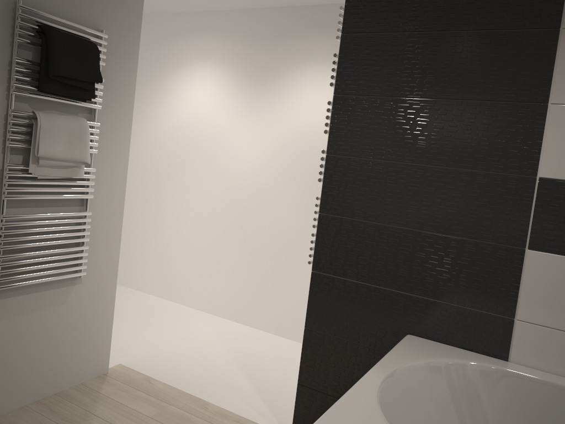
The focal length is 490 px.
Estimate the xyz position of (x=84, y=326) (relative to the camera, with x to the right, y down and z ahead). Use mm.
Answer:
(-1085, 714, 2674)

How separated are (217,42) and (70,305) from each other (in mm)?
2455

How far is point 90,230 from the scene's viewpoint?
2622 mm

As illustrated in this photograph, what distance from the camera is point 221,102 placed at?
4064 millimetres

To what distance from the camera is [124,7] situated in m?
2.61

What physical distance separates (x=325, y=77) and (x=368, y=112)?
1490mm

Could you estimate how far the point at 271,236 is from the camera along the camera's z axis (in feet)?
12.6

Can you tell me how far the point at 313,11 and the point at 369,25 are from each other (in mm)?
1585

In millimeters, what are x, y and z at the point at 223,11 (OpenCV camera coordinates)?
(-491, -1523, 4050)

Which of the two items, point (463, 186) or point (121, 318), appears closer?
point (463, 186)

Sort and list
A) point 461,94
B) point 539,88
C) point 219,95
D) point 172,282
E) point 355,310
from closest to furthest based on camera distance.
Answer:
point 539,88
point 461,94
point 355,310
point 219,95
point 172,282

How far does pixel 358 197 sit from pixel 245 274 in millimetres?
1948

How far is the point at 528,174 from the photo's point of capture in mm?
1887

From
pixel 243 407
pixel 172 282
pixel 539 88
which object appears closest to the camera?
pixel 539 88

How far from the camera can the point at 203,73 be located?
4153 mm

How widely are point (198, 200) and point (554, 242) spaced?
292cm

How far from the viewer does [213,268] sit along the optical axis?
4.11 metres

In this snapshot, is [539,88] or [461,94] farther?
[461,94]

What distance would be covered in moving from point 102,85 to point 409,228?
1.68m

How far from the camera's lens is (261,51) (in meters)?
3.87

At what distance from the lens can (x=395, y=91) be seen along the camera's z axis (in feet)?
7.02

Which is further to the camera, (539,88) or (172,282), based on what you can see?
(172,282)

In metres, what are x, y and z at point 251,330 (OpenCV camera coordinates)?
(-0.25, 1.06, 3.85)
